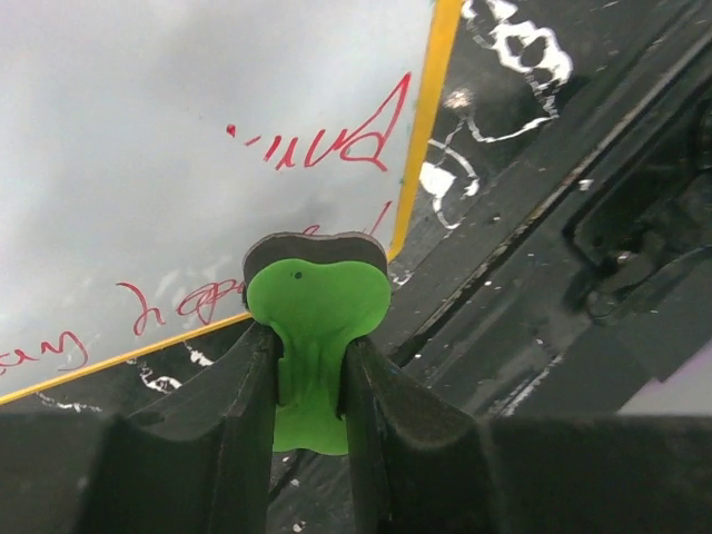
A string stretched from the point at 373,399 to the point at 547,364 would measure 22.2 cm.
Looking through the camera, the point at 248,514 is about 8.3 cm away.
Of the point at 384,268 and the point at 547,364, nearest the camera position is the point at 384,268.
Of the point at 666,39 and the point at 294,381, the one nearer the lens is the point at 294,381.
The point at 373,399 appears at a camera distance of 8.5 cm.
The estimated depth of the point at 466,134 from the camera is 24.2 cm.
